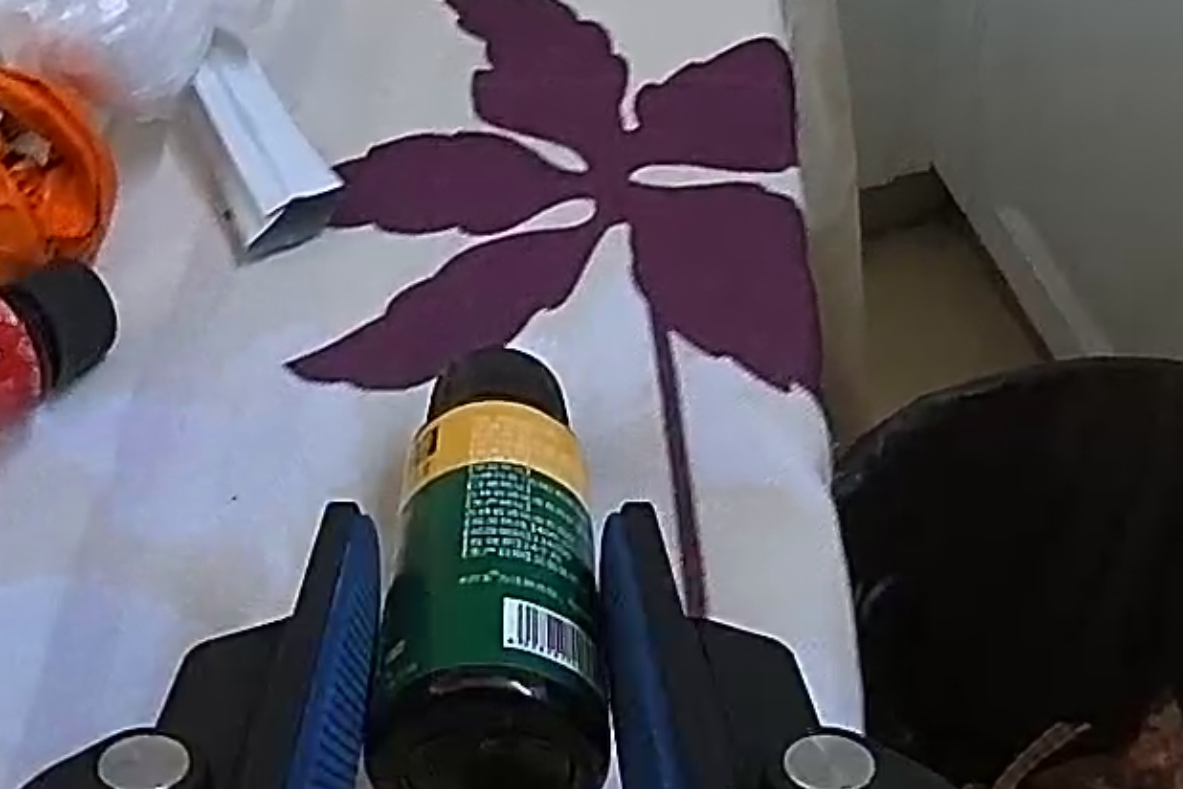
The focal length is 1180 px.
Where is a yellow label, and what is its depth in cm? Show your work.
Pixel: (471, 435)
Endpoints: (411, 450), (578, 448)
Span in pixels = sqrt((578 - 411)^2 + (450 - 448)^2) = 167 px
Physical span ≈ 1.9 cm
Depth = focal length * physical span / span in pixels = 1180 * 1.9 / 167 = 13.4 cm
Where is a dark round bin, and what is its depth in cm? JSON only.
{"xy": [1067, 539], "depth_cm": 38.4}
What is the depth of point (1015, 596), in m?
0.393
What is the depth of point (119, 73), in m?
0.213
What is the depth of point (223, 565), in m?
0.163
